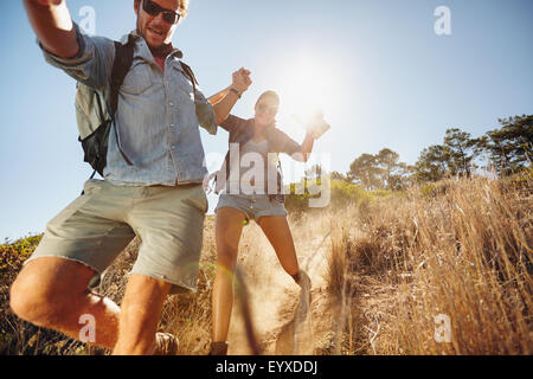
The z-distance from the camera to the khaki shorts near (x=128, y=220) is 837 millimetres.
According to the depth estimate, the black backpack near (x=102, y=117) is 864 millimetres from the camera.
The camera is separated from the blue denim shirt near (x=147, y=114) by 887 millimetres.
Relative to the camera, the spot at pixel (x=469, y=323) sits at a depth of 789 millimetres.
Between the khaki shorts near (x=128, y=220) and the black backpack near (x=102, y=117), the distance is 328 millimetres.
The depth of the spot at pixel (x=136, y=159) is 871 millimetres.
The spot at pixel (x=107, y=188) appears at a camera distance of 851 millimetres.
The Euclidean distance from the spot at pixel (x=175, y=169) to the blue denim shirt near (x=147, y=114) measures 204 millimetres.
